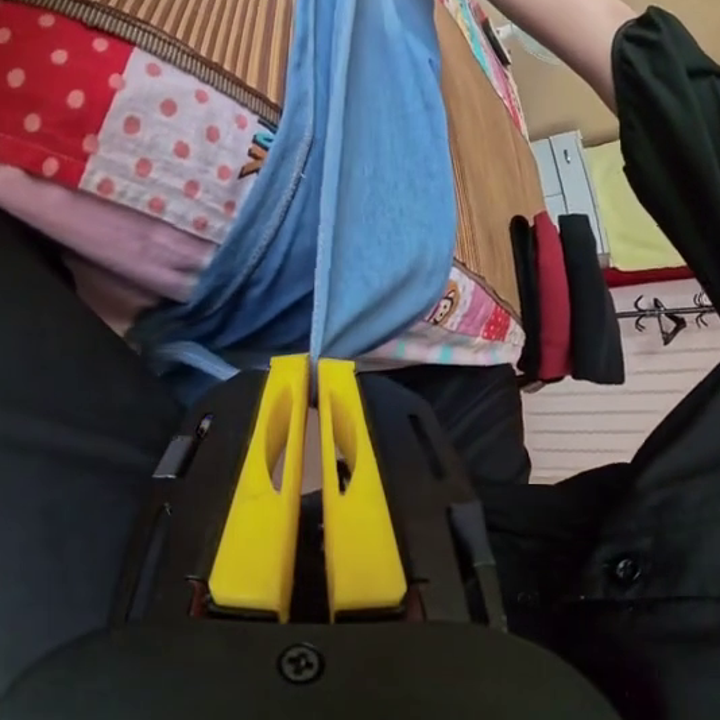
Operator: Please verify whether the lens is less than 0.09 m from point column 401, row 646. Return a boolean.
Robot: True
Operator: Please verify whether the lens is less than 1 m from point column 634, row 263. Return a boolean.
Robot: False
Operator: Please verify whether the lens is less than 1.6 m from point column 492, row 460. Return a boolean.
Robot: True
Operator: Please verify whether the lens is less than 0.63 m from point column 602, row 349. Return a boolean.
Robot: False
